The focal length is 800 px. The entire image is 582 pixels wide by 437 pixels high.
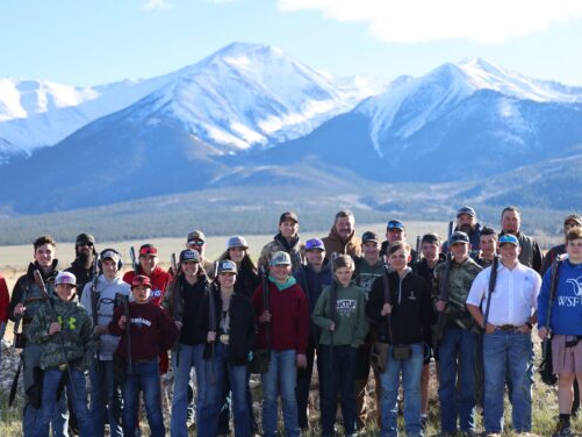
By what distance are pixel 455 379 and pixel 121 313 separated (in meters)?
4.20

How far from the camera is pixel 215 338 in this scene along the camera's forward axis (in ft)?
31.3

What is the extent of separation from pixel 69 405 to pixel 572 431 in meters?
6.10

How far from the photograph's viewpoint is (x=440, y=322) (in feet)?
31.1

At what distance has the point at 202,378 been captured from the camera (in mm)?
9748

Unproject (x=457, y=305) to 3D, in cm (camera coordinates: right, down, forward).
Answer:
(200, 104, 953)

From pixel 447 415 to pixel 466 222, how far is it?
2.79m

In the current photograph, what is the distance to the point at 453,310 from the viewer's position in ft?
31.3

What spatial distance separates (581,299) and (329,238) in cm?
373

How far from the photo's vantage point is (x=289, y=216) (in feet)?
36.1

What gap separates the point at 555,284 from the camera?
8.84m

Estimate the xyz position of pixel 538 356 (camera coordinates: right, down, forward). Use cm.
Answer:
(418, 232, 1334)

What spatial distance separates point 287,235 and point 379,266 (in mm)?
1393

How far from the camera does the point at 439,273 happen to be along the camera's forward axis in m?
9.75

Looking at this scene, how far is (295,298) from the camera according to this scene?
32.2ft

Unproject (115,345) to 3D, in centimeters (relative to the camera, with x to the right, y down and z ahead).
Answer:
(-216, 156, 985)

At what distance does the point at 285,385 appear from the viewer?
9692 millimetres

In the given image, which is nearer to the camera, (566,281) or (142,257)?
(566,281)

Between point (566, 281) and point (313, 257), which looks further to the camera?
point (313, 257)

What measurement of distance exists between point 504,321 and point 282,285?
2.71 meters
